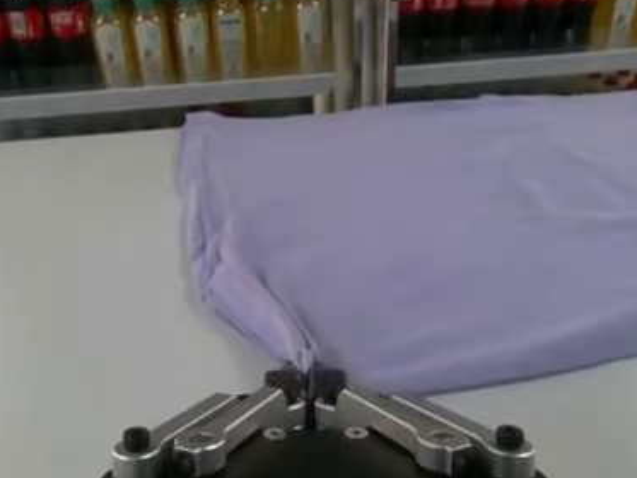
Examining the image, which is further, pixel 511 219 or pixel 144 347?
pixel 511 219

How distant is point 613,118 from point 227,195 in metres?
0.377

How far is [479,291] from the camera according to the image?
12.07 inches

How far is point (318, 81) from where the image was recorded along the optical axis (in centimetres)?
106.0

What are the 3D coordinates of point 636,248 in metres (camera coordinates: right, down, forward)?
(0.185, 0.006, 0.345)

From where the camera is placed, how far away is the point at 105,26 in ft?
3.179

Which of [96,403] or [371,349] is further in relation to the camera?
[371,349]

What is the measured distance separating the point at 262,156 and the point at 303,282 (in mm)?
188

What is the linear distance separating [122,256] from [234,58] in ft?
2.579

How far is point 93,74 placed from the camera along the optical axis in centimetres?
100.9

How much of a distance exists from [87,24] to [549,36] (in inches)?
34.74

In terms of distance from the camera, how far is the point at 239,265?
320 millimetres

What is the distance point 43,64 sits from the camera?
0.981 metres

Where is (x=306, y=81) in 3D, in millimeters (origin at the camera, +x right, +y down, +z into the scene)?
(-24, -294, 1057)

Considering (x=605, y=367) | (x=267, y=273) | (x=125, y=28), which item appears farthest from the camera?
(x=125, y=28)

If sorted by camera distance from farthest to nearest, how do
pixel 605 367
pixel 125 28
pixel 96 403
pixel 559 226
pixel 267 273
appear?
pixel 125 28 > pixel 559 226 > pixel 267 273 > pixel 605 367 > pixel 96 403

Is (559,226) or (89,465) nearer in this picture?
(89,465)

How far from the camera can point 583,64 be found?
1.162 metres

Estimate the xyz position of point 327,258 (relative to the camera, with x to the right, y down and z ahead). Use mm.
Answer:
(4, 12, 336)

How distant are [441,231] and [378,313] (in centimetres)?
9.6

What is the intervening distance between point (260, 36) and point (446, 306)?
2.847 feet

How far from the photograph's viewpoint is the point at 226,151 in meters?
0.480

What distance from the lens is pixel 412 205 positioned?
395 millimetres
